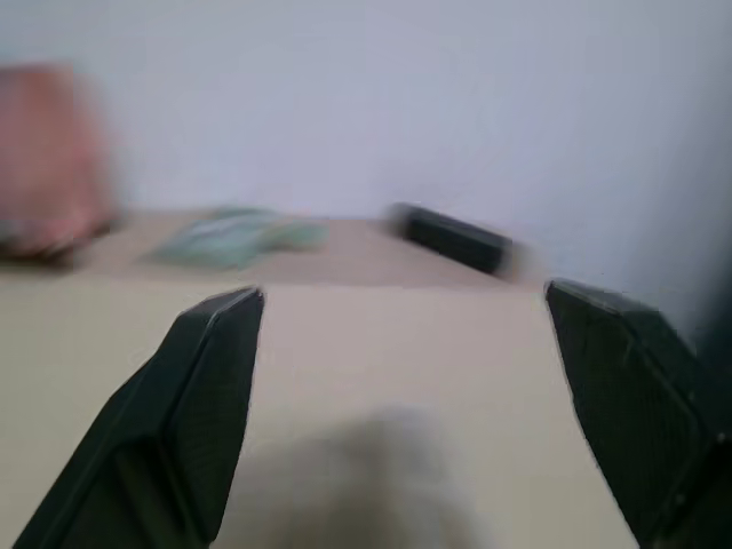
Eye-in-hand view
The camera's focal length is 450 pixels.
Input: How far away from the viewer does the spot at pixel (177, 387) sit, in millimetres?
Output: approx. 61 mm
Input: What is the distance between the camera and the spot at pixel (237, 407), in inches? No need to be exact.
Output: approx. 3 in
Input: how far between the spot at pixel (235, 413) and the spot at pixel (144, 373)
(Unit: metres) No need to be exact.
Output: approx. 0.02 m
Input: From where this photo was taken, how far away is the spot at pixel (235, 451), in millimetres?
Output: approx. 79 mm
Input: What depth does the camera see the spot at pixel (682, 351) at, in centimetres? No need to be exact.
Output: approx. 7 cm
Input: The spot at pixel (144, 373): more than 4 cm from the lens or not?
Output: yes
